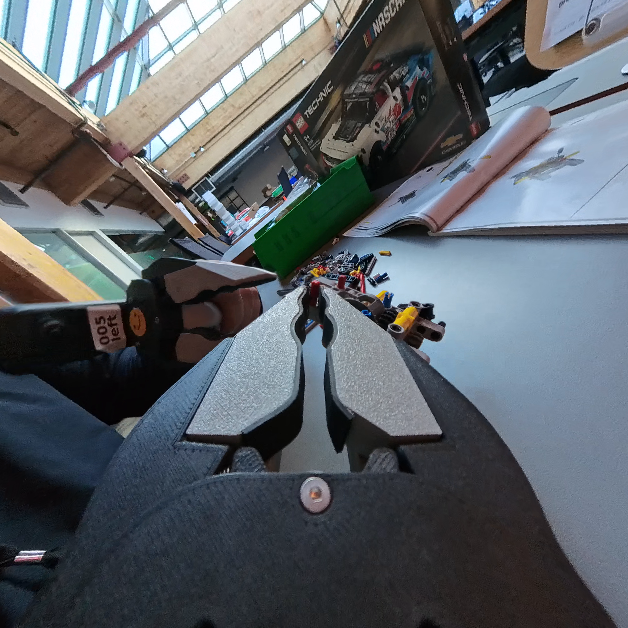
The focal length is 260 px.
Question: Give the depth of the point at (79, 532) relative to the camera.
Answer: roughly 4.9 cm

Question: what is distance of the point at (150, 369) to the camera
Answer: roughly 35.8 cm

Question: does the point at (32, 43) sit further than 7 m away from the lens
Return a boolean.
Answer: false

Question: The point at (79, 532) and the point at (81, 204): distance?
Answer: roughly 659.1 cm

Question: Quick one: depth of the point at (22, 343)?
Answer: roughly 16.4 cm

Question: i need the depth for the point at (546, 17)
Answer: roughly 28.9 cm

